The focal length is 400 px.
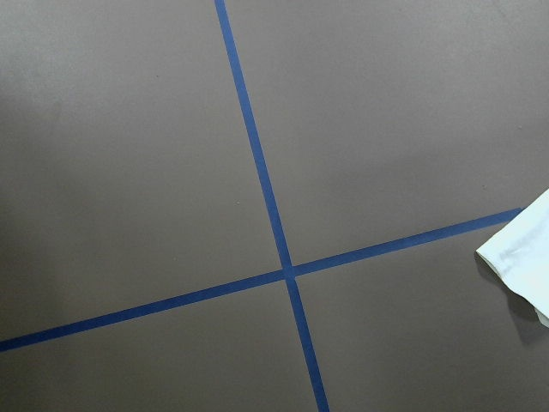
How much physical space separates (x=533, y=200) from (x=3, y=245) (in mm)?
527

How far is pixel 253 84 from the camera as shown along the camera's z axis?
1.353ft

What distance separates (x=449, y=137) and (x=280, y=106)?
0.17 metres

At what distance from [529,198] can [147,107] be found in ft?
1.28

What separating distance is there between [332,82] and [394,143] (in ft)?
0.29

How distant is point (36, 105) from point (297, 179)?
0.29 metres

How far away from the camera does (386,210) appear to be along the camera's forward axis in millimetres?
390

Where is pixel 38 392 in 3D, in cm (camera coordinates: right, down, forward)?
(-22.9, 17.9, 38.4)

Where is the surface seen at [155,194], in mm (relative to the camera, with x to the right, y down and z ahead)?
(-120, -14, 403)

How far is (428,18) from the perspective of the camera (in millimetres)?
412

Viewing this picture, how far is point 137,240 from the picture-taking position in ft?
1.31

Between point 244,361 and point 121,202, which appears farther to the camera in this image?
point 121,202

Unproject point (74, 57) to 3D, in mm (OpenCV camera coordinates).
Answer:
(-215, -162, 425)

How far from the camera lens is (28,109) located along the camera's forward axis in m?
0.42

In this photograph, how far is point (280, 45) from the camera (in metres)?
0.42

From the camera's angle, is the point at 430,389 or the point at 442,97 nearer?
the point at 430,389

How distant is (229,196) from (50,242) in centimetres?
18.7

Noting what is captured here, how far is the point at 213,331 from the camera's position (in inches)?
15.10

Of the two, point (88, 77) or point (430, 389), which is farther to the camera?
point (88, 77)

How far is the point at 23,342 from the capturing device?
15.39 inches

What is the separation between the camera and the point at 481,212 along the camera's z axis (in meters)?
0.39
